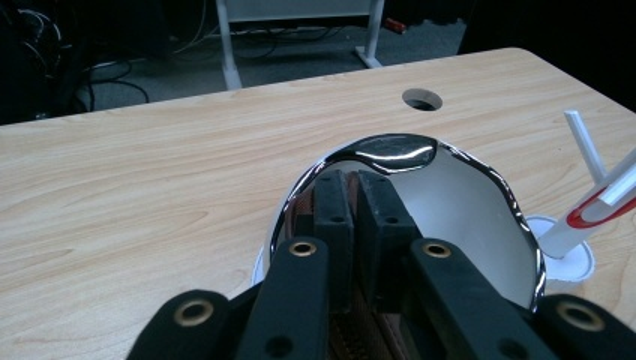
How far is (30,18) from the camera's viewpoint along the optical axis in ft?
4.191

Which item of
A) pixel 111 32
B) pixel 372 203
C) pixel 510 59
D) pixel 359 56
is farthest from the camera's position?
pixel 359 56

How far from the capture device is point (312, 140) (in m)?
0.341

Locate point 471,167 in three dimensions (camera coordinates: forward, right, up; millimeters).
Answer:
(177, 83, 7)

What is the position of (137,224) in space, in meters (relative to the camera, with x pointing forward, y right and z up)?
(0.259, -0.144, -0.035)

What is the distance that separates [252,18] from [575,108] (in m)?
1.473

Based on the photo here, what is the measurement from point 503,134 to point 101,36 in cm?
187.0

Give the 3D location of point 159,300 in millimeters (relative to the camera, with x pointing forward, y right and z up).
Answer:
(219, -107, -81)

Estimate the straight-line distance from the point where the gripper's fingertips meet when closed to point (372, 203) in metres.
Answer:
0.027

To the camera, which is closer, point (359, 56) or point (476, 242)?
point (476, 242)

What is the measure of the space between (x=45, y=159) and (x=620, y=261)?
50.5cm

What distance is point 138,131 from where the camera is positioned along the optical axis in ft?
1.098

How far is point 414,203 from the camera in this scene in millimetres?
203

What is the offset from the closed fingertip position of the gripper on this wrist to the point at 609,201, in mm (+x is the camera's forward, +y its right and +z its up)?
(45, 133, -3)

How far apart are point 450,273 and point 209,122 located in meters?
0.333

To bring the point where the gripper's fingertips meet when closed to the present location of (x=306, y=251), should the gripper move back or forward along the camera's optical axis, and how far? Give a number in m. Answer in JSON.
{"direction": "back", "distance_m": 0.042}

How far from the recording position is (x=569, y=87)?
0.447 m

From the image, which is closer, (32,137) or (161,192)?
(161,192)

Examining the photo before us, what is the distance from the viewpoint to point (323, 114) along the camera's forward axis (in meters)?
0.372

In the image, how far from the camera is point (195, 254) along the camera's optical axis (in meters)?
0.244

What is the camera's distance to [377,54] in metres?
2.028

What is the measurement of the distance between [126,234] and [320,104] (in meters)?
0.242

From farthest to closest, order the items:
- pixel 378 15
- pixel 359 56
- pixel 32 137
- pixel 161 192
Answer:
pixel 359 56, pixel 378 15, pixel 32 137, pixel 161 192

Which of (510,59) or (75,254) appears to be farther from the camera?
(510,59)

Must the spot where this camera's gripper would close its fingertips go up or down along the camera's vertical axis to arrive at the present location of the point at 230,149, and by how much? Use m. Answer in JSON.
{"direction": "up", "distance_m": 0.038}

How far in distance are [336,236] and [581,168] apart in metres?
0.371

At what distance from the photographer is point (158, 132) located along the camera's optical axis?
1.097 feet
